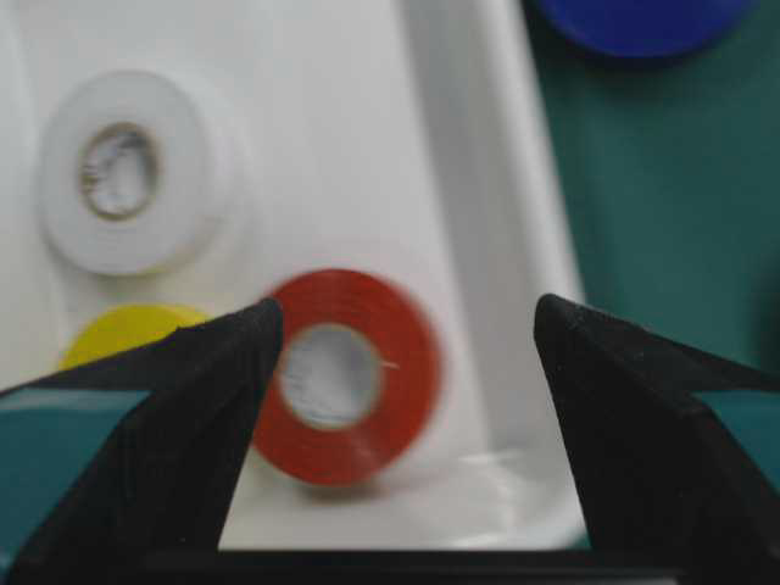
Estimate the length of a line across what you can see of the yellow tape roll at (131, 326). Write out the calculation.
True size ≈ 4.8 cm
Edge pixels: (71, 345), (190, 307)
Size in the image = √((190 - 71)² + (345 - 307)²) = 125 px
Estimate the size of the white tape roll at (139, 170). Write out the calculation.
True size ≈ 7.3 cm
Edge pixels: (139, 71), (139, 272)
Size in the image = 272 - 71 = 201 px
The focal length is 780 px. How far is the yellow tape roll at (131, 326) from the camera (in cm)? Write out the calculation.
Depth = focal length · true size / size in the image = 780 · 4.8 / 125 = 30.0 cm
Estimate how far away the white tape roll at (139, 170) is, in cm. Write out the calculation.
Depth = focal length · true size / size in the image = 780 · 7.3 / 201 = 28.3 cm
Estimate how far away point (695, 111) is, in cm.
25.3
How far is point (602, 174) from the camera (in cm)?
26.1
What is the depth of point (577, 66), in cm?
26.4
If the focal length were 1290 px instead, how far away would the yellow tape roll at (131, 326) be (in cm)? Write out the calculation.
Depth = focal length · true size / size in the image = 1290 · 4.8 / 125 = 49.5 cm
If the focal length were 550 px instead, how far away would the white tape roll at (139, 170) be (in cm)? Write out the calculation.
Depth = focal length · true size / size in the image = 550 · 7.3 / 201 = 20.0 cm
